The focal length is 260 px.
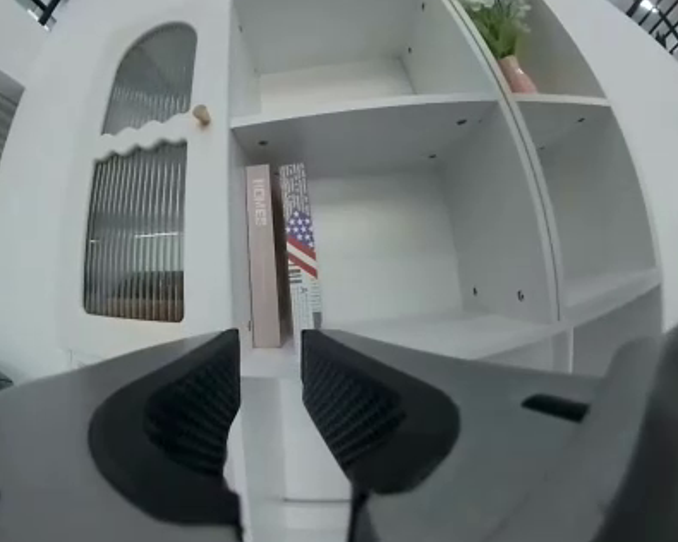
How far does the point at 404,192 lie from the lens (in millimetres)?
543

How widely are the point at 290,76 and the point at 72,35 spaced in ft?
4.12

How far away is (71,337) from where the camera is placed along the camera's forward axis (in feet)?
0.84

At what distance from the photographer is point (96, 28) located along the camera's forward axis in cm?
46.0

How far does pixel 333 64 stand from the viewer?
51.9 centimetres

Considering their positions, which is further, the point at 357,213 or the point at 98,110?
the point at 357,213

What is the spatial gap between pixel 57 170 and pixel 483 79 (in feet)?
3.67

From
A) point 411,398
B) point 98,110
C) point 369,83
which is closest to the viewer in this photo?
point 411,398

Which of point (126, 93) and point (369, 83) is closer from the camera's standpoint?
point (126, 93)

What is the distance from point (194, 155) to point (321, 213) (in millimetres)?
301

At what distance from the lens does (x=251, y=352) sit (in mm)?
329

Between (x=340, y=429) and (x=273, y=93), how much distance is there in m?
0.66

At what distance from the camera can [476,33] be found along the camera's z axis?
1.018 ft

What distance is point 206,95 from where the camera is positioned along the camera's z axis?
267 mm

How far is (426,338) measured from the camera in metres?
0.39

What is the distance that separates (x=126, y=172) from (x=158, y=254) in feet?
0.47

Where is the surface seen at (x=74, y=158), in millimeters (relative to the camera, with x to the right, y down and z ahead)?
(-427, -166, 253)

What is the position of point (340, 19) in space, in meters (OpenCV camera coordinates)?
(0.040, -0.510, 0.390)

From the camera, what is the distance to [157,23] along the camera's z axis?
10.17 inches

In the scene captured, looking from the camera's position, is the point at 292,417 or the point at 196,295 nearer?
the point at 196,295

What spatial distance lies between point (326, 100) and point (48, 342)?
1043mm

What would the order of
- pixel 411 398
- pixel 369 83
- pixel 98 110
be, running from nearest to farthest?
pixel 411 398, pixel 98 110, pixel 369 83

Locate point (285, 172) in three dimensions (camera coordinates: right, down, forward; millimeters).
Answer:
(-69, -133, 328)
